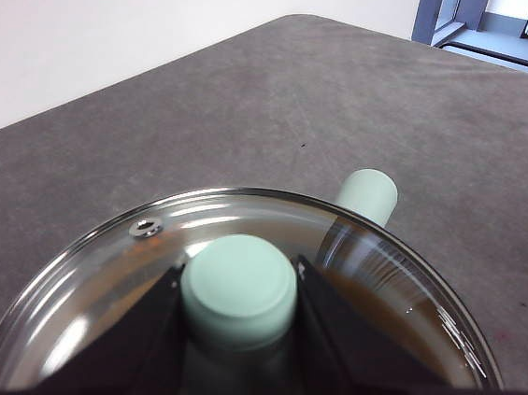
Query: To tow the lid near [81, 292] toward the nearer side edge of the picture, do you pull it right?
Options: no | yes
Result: no
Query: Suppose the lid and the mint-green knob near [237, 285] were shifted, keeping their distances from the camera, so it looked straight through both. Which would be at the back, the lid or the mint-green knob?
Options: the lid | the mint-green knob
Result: the lid
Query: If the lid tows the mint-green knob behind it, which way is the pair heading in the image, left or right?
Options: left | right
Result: left
